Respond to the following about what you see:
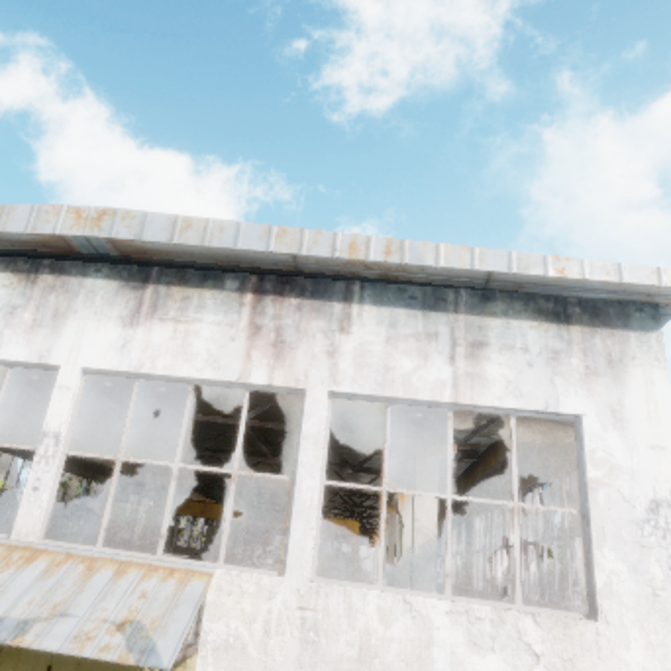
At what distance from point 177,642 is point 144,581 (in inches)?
50.3

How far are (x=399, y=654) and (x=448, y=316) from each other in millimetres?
4736

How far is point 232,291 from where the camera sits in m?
10.6

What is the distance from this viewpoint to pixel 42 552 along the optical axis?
9.21 meters

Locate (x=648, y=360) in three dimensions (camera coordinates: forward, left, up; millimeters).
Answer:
(9963, -4702, -287)

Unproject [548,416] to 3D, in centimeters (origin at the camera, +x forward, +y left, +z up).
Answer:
(991, -316, -114)

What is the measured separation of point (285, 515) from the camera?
29.2 metres

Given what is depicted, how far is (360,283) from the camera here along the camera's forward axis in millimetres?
10545

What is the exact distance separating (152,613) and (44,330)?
4.95m

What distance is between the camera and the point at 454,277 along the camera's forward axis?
403 inches

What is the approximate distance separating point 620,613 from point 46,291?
9893mm

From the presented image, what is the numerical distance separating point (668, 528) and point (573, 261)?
384 centimetres

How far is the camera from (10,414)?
19177 millimetres

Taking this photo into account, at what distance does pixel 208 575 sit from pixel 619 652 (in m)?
5.34

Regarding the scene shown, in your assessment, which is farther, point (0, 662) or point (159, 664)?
point (0, 662)

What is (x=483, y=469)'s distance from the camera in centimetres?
2383

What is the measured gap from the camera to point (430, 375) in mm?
10003

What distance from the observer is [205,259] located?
10.7 m

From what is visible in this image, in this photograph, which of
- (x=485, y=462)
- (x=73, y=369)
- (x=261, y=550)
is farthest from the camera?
(x=261, y=550)

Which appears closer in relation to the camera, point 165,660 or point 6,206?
point 165,660

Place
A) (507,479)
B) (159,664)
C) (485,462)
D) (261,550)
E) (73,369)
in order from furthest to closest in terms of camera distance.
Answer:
(261,550) → (485,462) → (507,479) → (73,369) → (159,664)

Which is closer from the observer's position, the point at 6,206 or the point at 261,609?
the point at 261,609

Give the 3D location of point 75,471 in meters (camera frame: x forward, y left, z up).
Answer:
(30.66, 12.57, -6.36)
